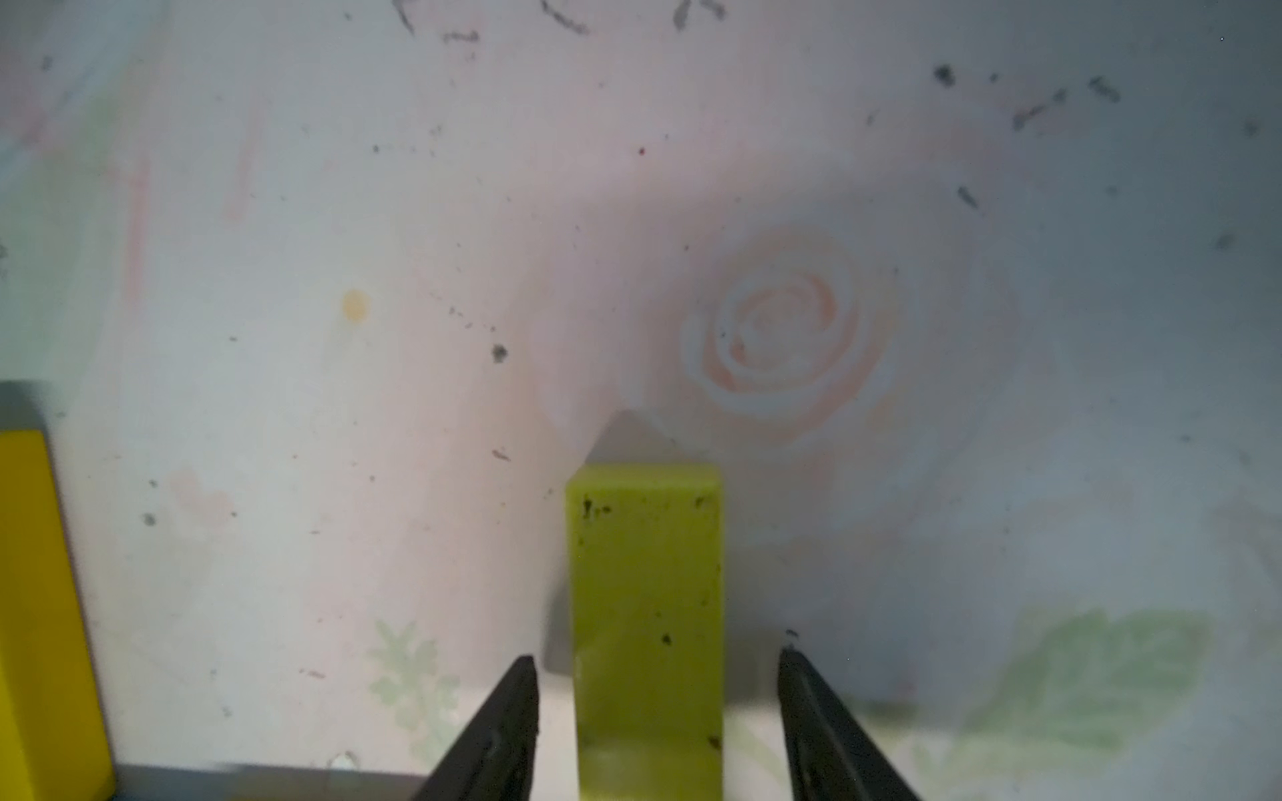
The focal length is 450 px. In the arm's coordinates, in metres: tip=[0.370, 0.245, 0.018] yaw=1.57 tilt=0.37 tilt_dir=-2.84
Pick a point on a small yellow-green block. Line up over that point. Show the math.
Small yellow-green block: at (645, 555)
Spot straight below the gripper: (644, 666)
Error right in the image ≈ 0.001 m
Error up in the image ≈ 0.027 m
Image right, in the arm's axes = (cos(yaw), sin(yaw)) = (cos(1.57), sin(1.57)) = (0.001, 1.000)
Image up, in the arm's axes = (-sin(yaw), cos(yaw)) = (-1.000, 0.001)
Move = error right · image right + error up · image up = 0.001 · (0.001, 1.000) + 0.027 · (-1.000, 0.001) = (-0.027, 0.001) m
New position = tip + move = (0.370, 0.245) + (-0.027, 0.001) = (0.343, 0.246) m
Length of the move = √((-0.027)² + 0.001²) = 0.027 m
Lined up before the move (within 0.02 m)? 0.027 ≥ 0.02, so no
